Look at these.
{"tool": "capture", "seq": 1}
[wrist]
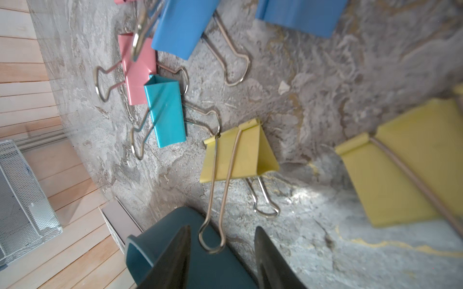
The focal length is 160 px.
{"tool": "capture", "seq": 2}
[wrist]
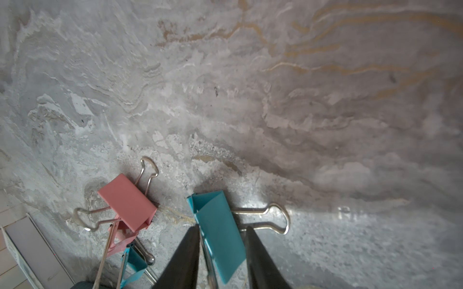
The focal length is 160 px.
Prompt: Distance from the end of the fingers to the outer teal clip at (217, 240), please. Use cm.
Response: 1.3 centimetres

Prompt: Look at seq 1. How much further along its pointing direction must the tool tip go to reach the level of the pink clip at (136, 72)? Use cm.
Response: 8.0 centimetres

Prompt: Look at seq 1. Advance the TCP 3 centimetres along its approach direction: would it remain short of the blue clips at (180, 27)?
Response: yes

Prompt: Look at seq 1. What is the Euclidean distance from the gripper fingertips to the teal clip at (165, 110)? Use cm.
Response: 9.3 centimetres

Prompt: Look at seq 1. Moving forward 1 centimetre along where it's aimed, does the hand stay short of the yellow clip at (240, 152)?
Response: yes

